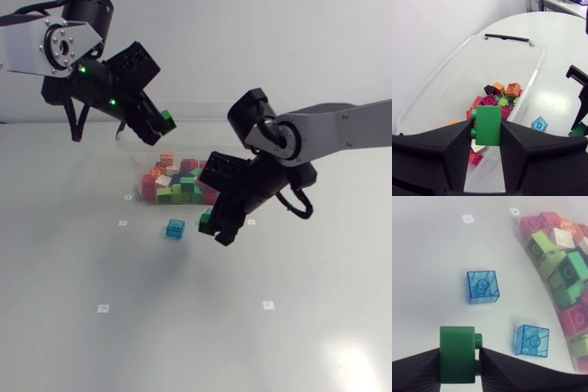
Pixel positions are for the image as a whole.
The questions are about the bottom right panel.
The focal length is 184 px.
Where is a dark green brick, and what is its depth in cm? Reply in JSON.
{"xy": [456, 355], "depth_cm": 9.9}
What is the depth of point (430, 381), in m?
0.073
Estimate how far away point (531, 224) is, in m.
0.201
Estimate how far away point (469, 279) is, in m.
0.197
